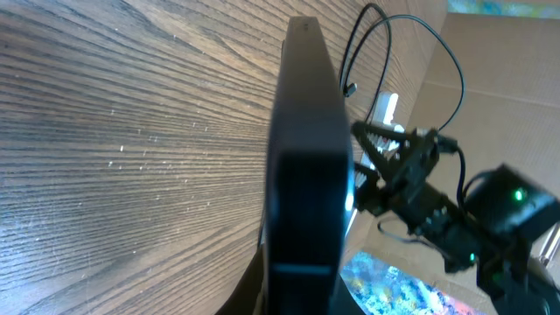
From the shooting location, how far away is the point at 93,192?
16.4 centimetres

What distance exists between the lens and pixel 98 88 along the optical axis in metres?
0.148

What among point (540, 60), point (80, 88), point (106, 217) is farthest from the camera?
point (540, 60)

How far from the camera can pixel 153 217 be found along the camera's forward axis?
20.6 centimetres

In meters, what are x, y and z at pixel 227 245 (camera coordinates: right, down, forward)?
(-0.056, 0.091, 0.295)

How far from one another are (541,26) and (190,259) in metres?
1.027

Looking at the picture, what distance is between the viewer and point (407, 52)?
62.6 cm

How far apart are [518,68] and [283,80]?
39.39 inches

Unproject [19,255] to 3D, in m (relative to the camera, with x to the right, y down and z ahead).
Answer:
(-0.133, 0.050, 0.144)

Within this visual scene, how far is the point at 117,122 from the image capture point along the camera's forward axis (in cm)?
16.2

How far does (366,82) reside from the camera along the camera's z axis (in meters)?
0.474

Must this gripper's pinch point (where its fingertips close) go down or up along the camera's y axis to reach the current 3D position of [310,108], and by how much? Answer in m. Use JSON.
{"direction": "up", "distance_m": 0.043}

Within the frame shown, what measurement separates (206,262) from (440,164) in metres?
0.834

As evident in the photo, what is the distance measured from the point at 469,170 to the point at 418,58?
37.6 centimetres

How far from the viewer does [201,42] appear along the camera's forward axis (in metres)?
0.190

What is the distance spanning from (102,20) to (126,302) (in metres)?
0.192

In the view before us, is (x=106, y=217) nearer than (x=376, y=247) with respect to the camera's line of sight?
Yes

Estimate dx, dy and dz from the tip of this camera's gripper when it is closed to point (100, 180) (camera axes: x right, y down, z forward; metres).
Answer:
(-0.104, -0.020, 0.069)

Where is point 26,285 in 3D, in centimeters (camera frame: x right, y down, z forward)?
(-13.6, 6.9, 15.1)

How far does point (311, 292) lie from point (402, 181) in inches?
11.37

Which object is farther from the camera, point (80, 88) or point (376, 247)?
point (376, 247)

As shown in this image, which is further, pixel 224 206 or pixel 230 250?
pixel 230 250

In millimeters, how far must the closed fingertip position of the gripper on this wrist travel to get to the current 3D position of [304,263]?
48

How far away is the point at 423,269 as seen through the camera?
2.989 ft

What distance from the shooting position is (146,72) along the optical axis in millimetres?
166

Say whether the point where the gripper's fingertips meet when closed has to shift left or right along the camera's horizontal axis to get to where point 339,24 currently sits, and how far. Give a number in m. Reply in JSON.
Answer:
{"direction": "right", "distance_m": 0.069}

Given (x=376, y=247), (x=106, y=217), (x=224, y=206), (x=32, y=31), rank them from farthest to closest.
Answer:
(x=376, y=247)
(x=224, y=206)
(x=106, y=217)
(x=32, y=31)
